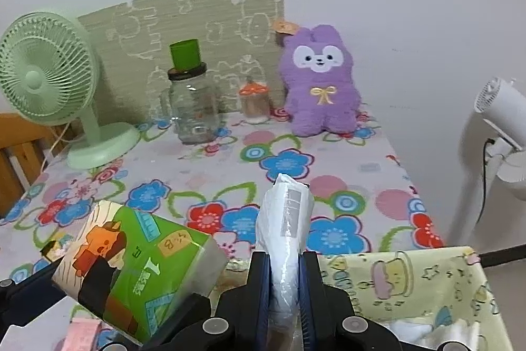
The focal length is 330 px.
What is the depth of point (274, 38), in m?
0.617
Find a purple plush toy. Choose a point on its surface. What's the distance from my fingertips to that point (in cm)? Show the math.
Where the fingertips would meet: at (284, 270), depth ≈ 12.9 cm
Purple plush toy: at (315, 67), depth ≈ 54.7 cm
Forward = object depth - fingertip depth = 54.7 - 12.9 = 41.8 cm
Right of the fingertips ≈ 5.8 cm
Down from the fingertips ≈ -23.5 cm
Distance = sqrt(forward^2 + right^2 + down^2) = sqrt(41.8^2 + 5.8^2 + (-23.5)^2) = 48.3 cm
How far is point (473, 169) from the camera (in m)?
0.806
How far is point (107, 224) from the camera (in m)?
0.138
